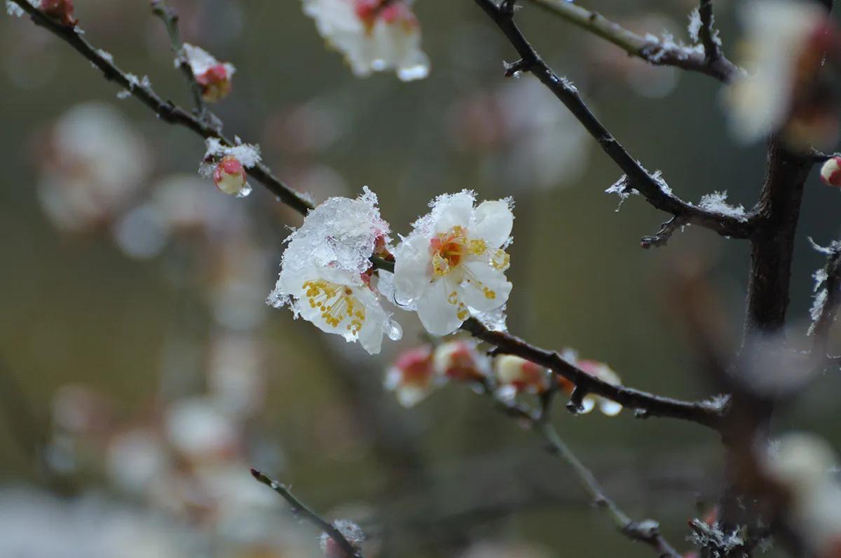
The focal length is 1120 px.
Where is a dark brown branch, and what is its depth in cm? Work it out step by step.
Pixel: (603, 386)
Endpoints: (462, 326), (719, 424)
Size in the image = sqrt((719 - 462)**2 + (424 - 326)**2) = 275 px
Physical size ~ 5.0 cm
Distance from the camera = focal length * physical size / size in the image = 1120 * 5.0 / 275 = 20.4 cm
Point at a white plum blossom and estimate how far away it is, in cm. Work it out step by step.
Pixel: (337, 271)
Endpoints: (332, 197), (347, 340)
Size in the image = sqrt((347 - 332)**2 + (340 - 197)**2) = 144 px
Physical size ~ 2.6 cm
Distance from the camera = focal length * physical size / size in the image = 1120 * 2.6 / 144 = 20.2 cm
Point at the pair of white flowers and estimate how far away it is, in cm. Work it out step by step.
Pixel: (420, 276)
Endpoints: (277, 283), (507, 255)
Size in the image = sqrt((507 - 277)**2 + (283 - 255)**2) = 232 px
Physical size ~ 4.2 cm
Distance from the camera = focal length * physical size / size in the image = 1120 * 4.2 / 232 = 20.3 cm
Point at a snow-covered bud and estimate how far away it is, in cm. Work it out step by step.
Pixel: (412, 376)
Endpoints: (400, 403), (425, 345)
Size in the image = sqrt((425 - 400)**2 + (403 - 345)**2) = 63 px
Physical size ~ 1.4 cm
Distance from the camera = focal length * physical size / size in the image = 1120 * 1.4 / 63 = 24.9 cm
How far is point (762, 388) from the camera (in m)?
0.19
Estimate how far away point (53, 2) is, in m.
0.21
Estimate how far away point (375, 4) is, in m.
0.27
